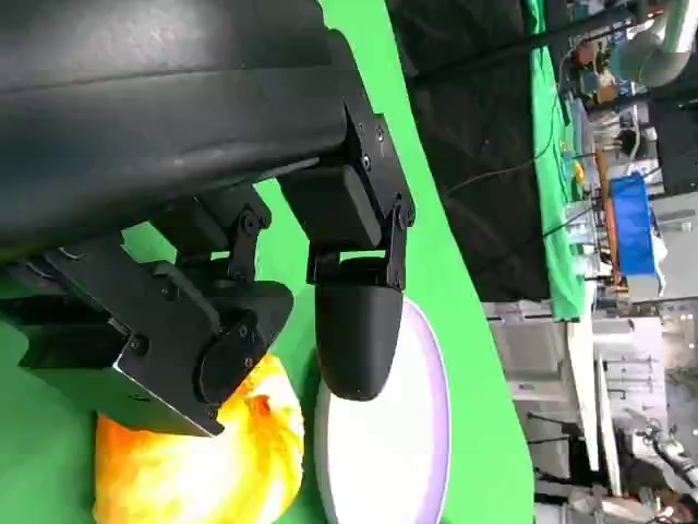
The extra depth of the spot at 532,281 over the spot at 45,459 is 911 mm.
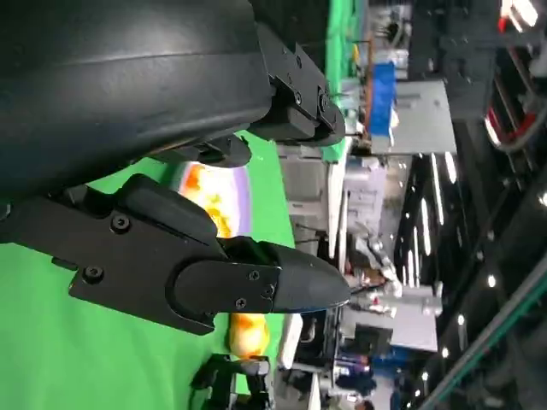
The extra depth of the spot at 531,332 over the spot at 399,330 is 928 mm.
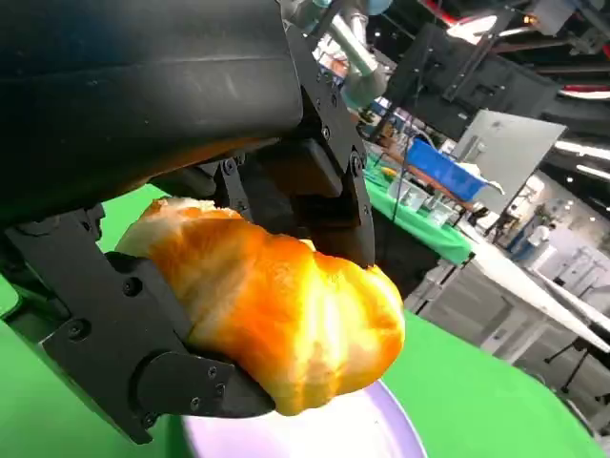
The extra depth of the spot at 402,69 over the spot at 523,130 is 1026 mm.
